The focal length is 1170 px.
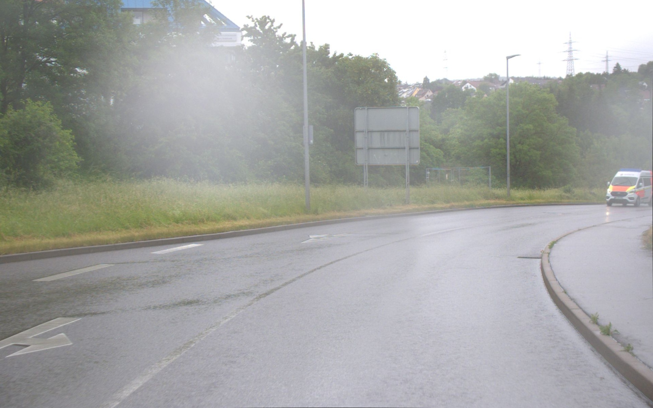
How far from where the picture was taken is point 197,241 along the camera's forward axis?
1023 inches

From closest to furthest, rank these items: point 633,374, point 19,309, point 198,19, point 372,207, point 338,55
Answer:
1. point 633,374
2. point 19,309
3. point 372,207
4. point 198,19
5. point 338,55

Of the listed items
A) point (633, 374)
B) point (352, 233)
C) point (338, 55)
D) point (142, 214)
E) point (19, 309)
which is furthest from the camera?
point (338, 55)

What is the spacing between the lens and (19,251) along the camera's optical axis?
779 inches

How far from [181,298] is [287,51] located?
59.6 metres

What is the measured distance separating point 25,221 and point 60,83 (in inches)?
1148

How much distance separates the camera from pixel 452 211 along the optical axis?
50551mm

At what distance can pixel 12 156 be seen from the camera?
35845 millimetres

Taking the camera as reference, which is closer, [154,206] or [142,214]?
[142,214]

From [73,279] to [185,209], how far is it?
12.5 metres

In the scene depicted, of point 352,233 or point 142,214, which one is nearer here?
point 142,214

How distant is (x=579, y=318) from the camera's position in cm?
1318

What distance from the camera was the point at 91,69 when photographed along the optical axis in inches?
1941

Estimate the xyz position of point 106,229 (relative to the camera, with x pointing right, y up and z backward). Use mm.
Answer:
(-4602, -624, -24689)

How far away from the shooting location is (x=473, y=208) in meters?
54.4

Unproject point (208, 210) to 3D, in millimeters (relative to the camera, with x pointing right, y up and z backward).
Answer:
(-3056, -269, -30691)

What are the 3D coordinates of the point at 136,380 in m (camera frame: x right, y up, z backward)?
(-1.44, -1.38, -8.95)

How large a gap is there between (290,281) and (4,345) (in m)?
7.15

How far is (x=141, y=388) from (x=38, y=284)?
8027 mm

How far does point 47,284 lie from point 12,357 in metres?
6.23

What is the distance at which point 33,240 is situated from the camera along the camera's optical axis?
21.3 meters

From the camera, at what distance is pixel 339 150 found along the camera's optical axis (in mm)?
75135

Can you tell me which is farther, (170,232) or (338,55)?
(338,55)
